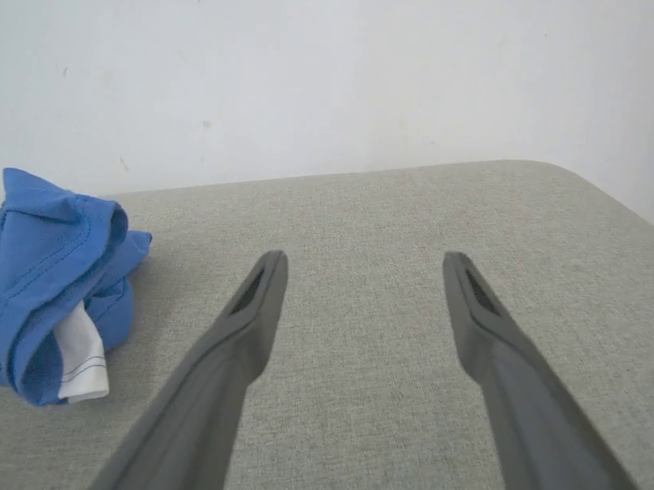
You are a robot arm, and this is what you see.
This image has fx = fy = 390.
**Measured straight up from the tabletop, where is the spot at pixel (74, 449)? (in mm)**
It's 0 millimetres up.

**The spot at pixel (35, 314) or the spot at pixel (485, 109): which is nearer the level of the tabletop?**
The spot at pixel (485, 109) is lower.

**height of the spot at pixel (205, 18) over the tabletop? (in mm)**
Its height is 149 millimetres.

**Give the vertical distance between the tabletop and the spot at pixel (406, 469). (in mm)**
It's 0 millimetres up.

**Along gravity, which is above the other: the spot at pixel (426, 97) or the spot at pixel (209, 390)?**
The spot at pixel (209, 390) is higher.

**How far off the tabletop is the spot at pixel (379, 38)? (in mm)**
It's 122 millimetres up.

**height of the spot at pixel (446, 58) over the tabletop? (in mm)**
It's 97 millimetres up.

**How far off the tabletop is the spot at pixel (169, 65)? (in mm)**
Its height is 98 millimetres.

